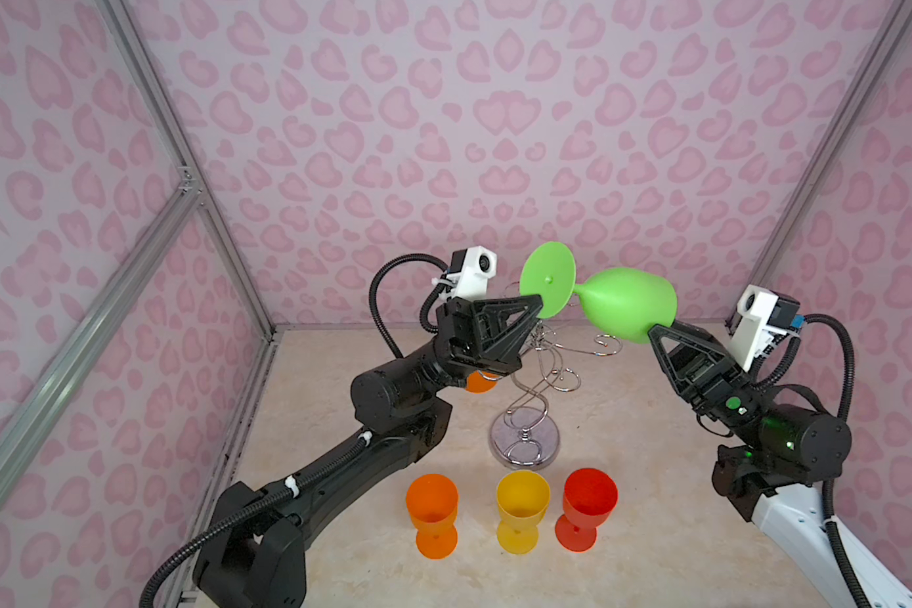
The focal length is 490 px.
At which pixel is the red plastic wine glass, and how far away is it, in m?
(590, 494), 0.791 m
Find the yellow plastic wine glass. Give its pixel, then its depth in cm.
(522, 500), 83.0 cm
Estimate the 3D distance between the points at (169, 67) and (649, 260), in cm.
99.5
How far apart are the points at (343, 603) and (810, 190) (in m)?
1.157
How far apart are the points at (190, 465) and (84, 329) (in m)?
0.386
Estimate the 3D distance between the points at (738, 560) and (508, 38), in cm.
96.8
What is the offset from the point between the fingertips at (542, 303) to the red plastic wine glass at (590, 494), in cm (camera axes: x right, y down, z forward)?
11.8, 27.0, 30.3
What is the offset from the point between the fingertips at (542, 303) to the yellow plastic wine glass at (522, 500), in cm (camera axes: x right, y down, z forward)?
1.3, 29.0, 34.1
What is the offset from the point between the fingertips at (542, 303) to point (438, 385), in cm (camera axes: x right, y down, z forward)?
-11.0, 8.5, 7.8
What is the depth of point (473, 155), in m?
0.943
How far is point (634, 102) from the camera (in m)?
0.875
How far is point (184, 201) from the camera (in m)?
0.893
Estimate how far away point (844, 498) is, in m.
0.905
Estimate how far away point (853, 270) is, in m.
0.896
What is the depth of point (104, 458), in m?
0.746
